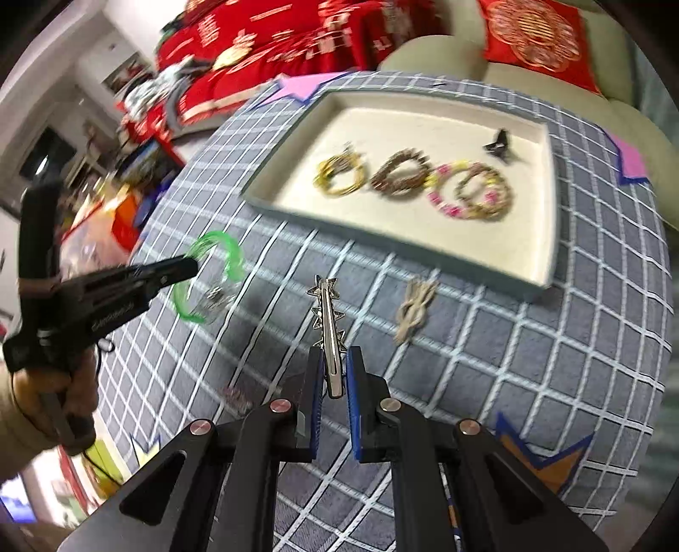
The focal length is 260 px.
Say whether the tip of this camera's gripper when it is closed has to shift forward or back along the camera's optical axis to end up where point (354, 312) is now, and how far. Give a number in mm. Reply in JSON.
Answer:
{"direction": "forward", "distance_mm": 78}

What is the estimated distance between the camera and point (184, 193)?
0.369 m

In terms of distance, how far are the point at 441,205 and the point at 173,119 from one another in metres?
1.930

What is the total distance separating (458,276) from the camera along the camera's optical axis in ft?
0.618

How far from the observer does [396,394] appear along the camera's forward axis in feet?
0.569

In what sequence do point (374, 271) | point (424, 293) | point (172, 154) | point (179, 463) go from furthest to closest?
point (172, 154) → point (374, 271) → point (424, 293) → point (179, 463)

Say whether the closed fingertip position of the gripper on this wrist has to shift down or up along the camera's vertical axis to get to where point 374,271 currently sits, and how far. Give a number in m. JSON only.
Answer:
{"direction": "up", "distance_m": 0.052}

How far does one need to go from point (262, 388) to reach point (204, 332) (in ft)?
0.312

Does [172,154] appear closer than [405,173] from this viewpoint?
No

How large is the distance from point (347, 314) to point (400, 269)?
0.056 m

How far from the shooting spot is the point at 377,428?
0.071 metres

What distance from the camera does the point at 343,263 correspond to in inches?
8.87

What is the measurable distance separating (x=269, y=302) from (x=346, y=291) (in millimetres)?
73

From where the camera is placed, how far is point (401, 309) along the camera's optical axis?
193mm

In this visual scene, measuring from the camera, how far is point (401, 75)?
318 millimetres

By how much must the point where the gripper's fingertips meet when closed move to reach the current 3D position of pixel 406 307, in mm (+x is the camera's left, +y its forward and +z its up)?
(-55, 64, 24)

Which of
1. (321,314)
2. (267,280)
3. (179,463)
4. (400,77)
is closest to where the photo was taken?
(179,463)

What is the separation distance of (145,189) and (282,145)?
0.601 m

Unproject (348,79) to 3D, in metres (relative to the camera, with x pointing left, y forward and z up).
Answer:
(-0.028, 0.355, 0.377)

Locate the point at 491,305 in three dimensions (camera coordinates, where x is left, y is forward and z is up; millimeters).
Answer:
(-121, 173, -11)

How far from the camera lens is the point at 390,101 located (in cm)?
26.6

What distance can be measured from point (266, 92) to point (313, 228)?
430mm

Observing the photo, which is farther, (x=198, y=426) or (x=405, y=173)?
(x=405, y=173)

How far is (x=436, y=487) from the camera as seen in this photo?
43 millimetres

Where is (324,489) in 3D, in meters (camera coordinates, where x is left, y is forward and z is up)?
(0.006, 0.162, -0.157)

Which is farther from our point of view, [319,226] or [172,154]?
[172,154]

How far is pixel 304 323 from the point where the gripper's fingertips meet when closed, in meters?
0.092
